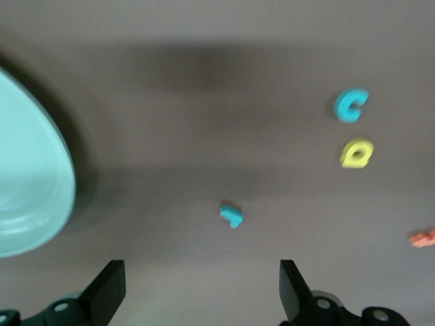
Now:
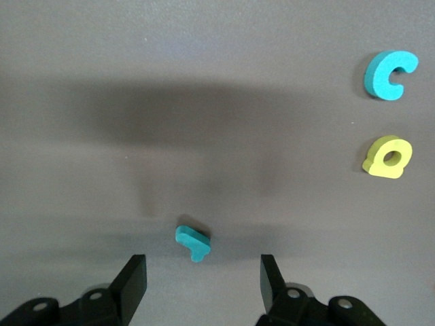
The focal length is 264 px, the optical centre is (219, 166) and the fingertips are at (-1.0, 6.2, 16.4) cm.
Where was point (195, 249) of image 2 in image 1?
[232, 220]
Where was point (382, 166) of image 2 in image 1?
[351, 160]
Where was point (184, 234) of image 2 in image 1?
[225, 212]
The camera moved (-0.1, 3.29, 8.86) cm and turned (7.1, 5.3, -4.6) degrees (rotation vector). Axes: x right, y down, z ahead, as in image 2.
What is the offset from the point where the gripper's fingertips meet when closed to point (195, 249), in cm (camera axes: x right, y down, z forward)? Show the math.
In image 1: (232, 220)
Lens distortion: small
Without the rotation = (232, 220) rotated by (-7.1, -5.3, 4.6) degrees = (202, 255)
Parallax in x = 202 - 195 = 7 px, too small to triangulate
Depth by eye ≈ 16.8 cm
Right of the camera = (x - centre x) × depth / focal length = (195 - 219) × 16.8 / 264 = -1.5 cm
Down from the camera = (y - centre y) × depth / focal length = (249 - 166) × 16.8 / 264 = 5.3 cm
Offset = (right, down, depth) - fingertips = (-1.5, 5.3, 16.8) - (-1.0, 6.2, 16.4) = (-0.5, -0.9, 0.4) cm
If I closed now, would that point be between the fingertips? yes
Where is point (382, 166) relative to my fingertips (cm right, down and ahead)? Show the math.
In image 1: (351, 160)
Lens distortion: small
Without the rotation = (351, 160) rotated by (-7.1, -5.3, 4.6) degrees = (321, 202)
Parallax in x = 321 - 382 = -61 px
Pixels from centre = 321 - 219 = 102 px
Depth = (focal length × move right - pixels from centre × move ahead) / parallax = (264 × (-0.1) - 102 × 8.86) / (-61) = (-26.4 - 903.72) / (-61) = -930.12 / (-61) = 15.2 cm
Right of the camera = (x - centre x) × depth / focal length = (382 - 219) × 15.2 / 264 = 9.4 cm
Down from the camera = (y - centre y) × depth / focal length = (166 - 166) × 15.2 / 264 = 0.0 cm
Offset = (right, down, depth) - fingertips = (9.4, 0.0, 15.2) - (-1.0, 6.2, 16.4) = (10.4, -6.2, -1.2) cm
If I closed now, would that point be between the fingertips? no
